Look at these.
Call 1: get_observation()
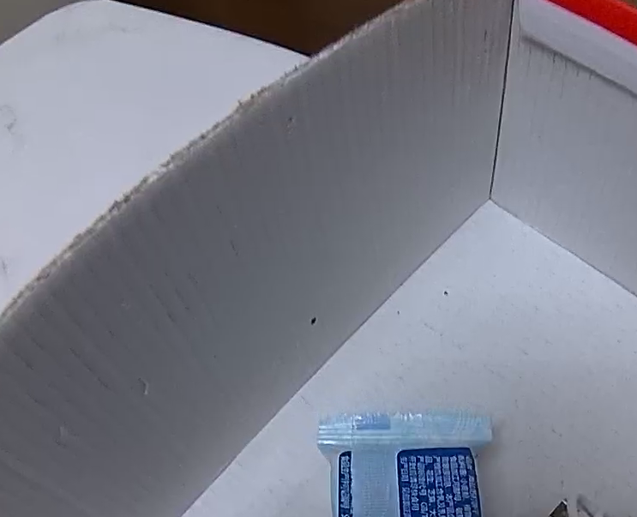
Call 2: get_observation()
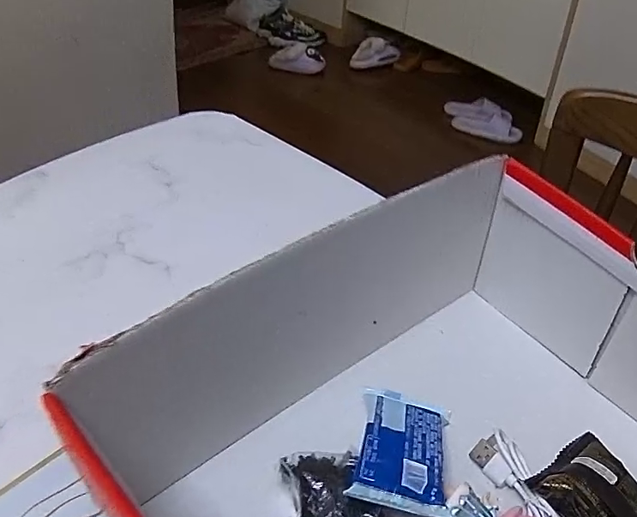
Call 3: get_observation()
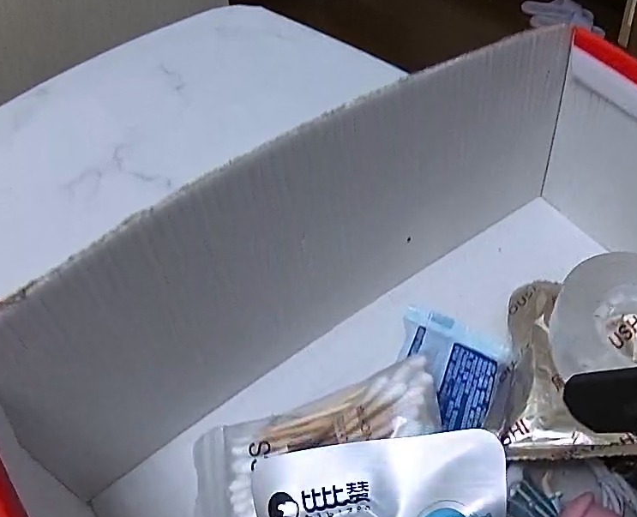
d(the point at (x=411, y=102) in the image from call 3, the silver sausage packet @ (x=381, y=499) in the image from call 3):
15.3 cm
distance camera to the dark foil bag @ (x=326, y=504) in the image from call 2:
28.4 cm
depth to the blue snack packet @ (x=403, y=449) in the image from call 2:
30.4 cm
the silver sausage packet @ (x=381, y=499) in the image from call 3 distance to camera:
14.0 cm
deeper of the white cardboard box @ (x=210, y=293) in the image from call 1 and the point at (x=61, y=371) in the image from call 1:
The white cardboard box @ (x=210, y=293) in the image from call 1
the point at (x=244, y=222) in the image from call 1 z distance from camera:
14.8 cm
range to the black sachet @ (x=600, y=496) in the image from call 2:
28.2 cm
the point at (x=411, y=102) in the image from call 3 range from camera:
23.8 cm
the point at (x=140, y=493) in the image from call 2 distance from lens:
29.5 cm
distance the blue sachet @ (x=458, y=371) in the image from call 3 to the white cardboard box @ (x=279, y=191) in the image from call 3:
10.1 cm
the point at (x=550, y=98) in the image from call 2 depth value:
200.3 cm
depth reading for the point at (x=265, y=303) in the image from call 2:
29.9 cm
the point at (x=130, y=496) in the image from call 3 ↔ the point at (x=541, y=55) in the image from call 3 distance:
25.7 cm
